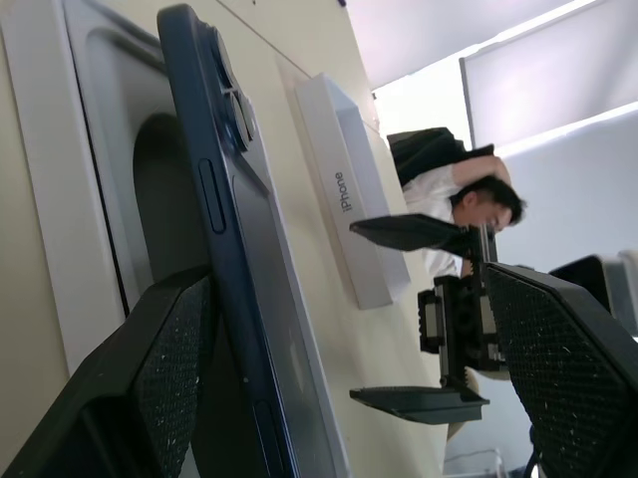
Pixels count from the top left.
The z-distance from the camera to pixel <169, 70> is 0.09 meters.
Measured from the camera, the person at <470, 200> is 1.13 meters away.
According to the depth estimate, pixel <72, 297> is 0.09 meters from the camera.
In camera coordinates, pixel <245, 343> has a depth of 0.09 meters.
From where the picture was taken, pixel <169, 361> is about 0.07 meters away.
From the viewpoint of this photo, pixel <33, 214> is 0.10 meters away.
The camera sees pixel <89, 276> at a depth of 0.09 meters.
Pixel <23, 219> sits 0.09 meters from the camera.
